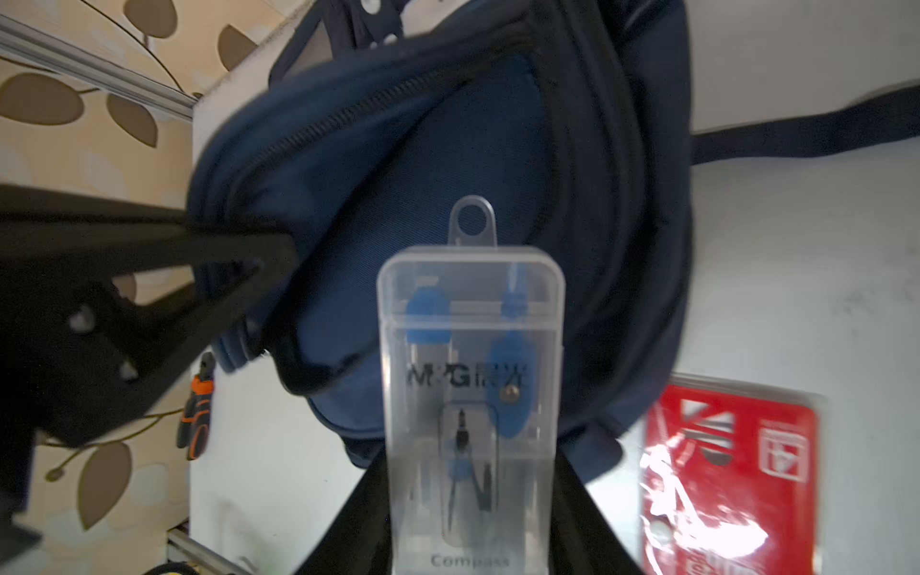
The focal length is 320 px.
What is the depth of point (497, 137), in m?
0.109
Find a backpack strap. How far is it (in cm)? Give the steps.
Location: (797, 140)
Edges: (804, 116), (814, 157)
Span in the image = √((814 - 804)² + (157 - 116)²) = 42 px
Real span ≈ 2.2 cm
Distance = focal length × real span / span in the image = 320 × 2.2 / 42 = 16.8 cm
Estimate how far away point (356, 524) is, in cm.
6.5
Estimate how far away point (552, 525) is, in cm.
7.4
